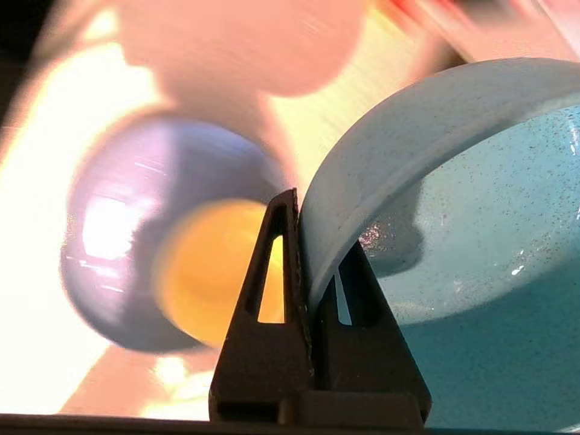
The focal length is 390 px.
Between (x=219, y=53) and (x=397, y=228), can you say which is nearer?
(x=397, y=228)

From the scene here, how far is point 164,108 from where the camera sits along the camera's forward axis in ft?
0.958

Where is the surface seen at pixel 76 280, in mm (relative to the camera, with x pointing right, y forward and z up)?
(-165, 291, -48)

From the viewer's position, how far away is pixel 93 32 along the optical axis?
257 mm

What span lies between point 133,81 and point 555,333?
11.16 inches

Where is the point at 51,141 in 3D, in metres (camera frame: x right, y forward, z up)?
(-0.167, 0.263, 0.053)

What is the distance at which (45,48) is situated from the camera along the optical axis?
9.71 inches

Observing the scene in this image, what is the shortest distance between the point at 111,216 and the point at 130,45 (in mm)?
126

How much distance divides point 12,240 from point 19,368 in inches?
4.25

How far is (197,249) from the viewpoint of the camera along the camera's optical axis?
1.080ft

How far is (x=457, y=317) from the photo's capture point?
0.162 m

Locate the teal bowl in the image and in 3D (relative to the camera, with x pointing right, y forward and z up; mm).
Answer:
(490,241), at (74, 152, -9)

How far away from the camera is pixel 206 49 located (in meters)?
0.295

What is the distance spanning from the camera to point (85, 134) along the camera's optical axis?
0.272m

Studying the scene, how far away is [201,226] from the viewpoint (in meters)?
0.326

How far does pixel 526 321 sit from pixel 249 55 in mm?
262

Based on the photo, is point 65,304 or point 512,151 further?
point 65,304
